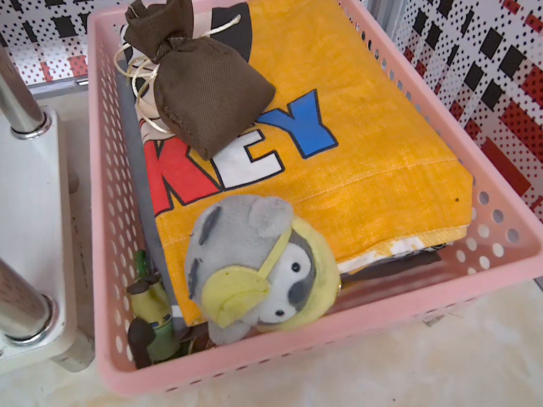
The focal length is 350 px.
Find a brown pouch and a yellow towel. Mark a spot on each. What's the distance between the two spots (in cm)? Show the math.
Brown pouch: pixel (211, 93), depth ≈ 24.6 cm
Yellow towel: pixel (341, 149), depth ≈ 24.7 cm
Gap across the image ≈ 9.7 cm
Depth gap = 24.7 - 24.6 = 0.1 cm
Distance = sqrt(gap across the image^2 + depth gap^2) = sqrt(9.7^2 + 0.1^2) = 9.7 cm
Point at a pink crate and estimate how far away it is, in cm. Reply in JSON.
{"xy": [502, 219], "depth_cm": 23.4}
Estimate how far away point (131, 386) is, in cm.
16.7
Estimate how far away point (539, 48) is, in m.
0.316
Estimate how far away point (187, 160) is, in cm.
25.2
